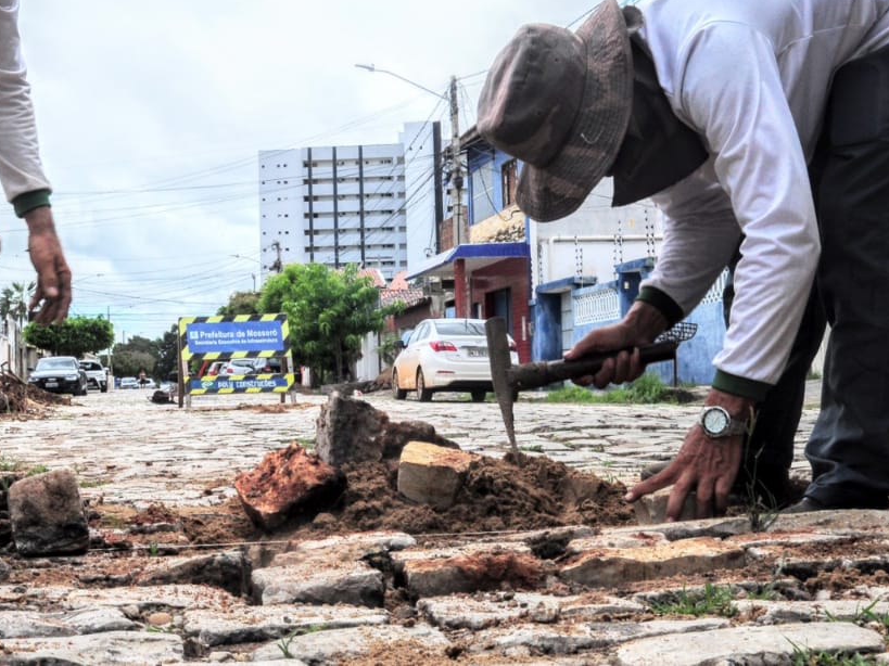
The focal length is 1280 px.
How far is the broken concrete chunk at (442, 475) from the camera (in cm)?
408.2
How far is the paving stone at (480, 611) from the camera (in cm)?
255.7
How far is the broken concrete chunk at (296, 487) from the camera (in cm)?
411.7
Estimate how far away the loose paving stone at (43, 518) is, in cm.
359.8
